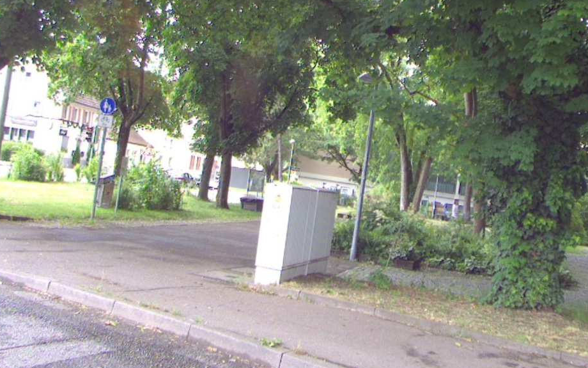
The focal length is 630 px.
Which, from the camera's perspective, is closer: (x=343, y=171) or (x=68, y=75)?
(x=68, y=75)

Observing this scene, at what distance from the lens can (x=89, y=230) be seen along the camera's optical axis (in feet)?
45.3

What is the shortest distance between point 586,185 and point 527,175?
36.6 inches

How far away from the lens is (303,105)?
2839 cm

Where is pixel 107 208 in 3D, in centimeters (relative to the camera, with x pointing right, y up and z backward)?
(-463, -60, -1592)

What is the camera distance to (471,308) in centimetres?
841

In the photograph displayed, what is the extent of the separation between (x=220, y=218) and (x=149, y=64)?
12.6 m

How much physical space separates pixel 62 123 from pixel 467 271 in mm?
52193

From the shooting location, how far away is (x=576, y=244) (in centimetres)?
801

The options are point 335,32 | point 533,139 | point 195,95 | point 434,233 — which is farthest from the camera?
point 195,95

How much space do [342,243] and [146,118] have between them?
64.2ft

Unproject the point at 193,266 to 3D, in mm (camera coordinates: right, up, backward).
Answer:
(-1550, -1236, -9944)

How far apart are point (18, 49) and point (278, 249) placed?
10.1 metres

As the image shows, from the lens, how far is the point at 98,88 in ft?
100

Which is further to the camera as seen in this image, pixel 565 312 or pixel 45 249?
pixel 45 249

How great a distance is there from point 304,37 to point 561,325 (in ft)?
17.8

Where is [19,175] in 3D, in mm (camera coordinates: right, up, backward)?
(-12672, 390, -29746)

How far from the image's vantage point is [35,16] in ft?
47.2

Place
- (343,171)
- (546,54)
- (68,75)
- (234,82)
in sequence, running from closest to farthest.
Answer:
(546,54) → (234,82) → (68,75) → (343,171)

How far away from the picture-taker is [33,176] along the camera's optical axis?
30.3m

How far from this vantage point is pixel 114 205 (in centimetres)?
1918

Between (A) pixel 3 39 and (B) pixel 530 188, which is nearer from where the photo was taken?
(B) pixel 530 188

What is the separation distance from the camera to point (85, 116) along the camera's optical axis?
64045 millimetres
